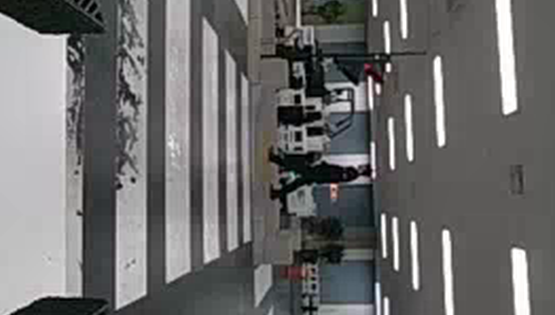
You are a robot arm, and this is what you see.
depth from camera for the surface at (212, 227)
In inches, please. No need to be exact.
171 inches
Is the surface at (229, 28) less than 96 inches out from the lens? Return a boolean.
false
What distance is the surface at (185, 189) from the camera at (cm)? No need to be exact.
354 centimeters
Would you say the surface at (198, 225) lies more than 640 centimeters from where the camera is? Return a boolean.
false
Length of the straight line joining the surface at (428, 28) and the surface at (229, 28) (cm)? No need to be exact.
317 centimeters
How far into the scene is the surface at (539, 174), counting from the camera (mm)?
3475 millimeters
